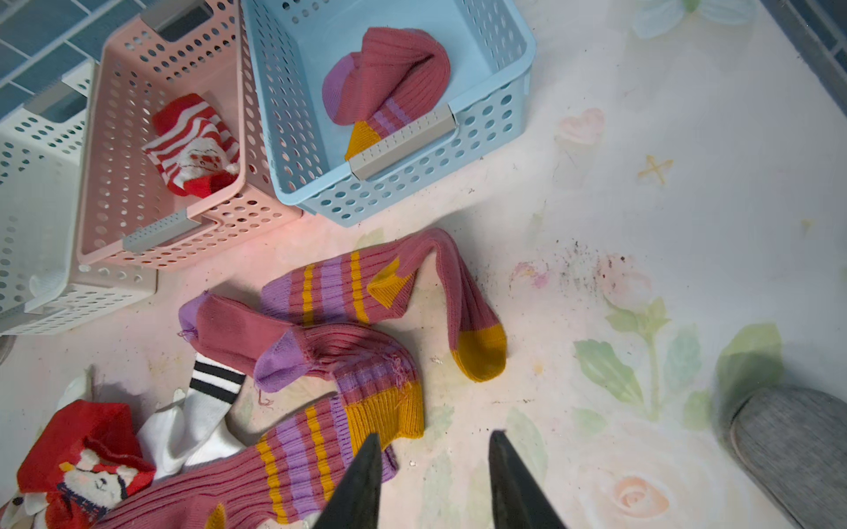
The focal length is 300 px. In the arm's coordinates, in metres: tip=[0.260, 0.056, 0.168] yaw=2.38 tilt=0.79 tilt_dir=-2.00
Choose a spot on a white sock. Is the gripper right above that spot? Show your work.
White sock: pixel (178, 430)
Where the gripper would land: (489, 395)
Offset right in the image ≈ -0.301 m
Offset up in the image ≈ -0.040 m
Image right, in the arm's axes = (cos(yaw), sin(yaw)) = (cos(2.38), sin(2.38)) = (-0.724, 0.690)
Image up, in the arm's axes = (-sin(yaw), cos(yaw)) = (-0.690, -0.724)
Move = offset right · image right + offset up · image up = -0.301 · (-0.724, 0.690) + (-0.040) · (-0.690, -0.724) = (0.246, -0.179) m
Goal = tip + move = (0.260, 0.056) + (0.246, -0.179) = (0.506, -0.123) m
Distance to move = √(0.246² + (-0.179)²) = 0.304 m
Lined up (within 0.02 m)? 0.304 ≥ 0.02, so no
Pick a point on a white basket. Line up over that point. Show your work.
White basket: pixel (92, 292)
Where the gripper would land: (489, 395)
Offset right in the image ≈ -0.421 m
Offset up in the image ≈ 0.089 m
Image right, in the arm's axes = (cos(yaw), sin(yaw)) = (cos(2.38), sin(2.38)) = (-0.724, 0.690)
Image up, in the arm's axes = (-sin(yaw), cos(yaw)) = (-0.690, -0.724)
Move = offset right · image right + offset up · image up = -0.421 · (-0.724, 0.690) + 0.089 · (-0.690, -0.724) = (0.243, -0.355) m
Goal = tip + move = (0.260, 0.056) + (0.243, -0.355) = (0.503, -0.299) m
Distance to move = √(0.243² + (-0.355)²) = 0.430 m
Lined up to begin with (within 0.02 m)? 0.430 ≥ 0.02, so no
